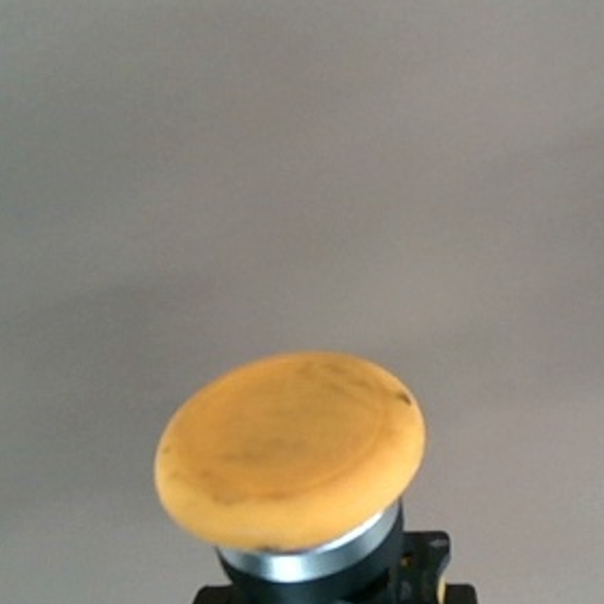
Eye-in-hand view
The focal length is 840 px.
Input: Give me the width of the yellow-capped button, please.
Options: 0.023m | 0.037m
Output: 0.037m
